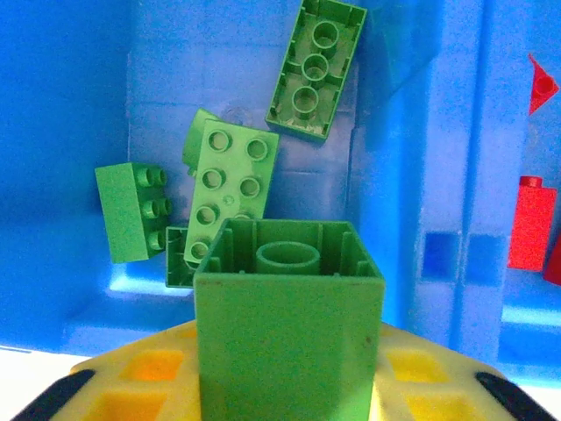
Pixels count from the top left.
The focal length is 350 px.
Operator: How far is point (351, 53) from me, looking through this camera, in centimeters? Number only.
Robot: 16.2
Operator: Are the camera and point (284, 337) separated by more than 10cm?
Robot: no
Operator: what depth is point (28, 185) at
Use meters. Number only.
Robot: 0.127
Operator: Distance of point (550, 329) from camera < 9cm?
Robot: no
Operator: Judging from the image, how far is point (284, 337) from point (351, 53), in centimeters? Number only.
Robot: 14.4
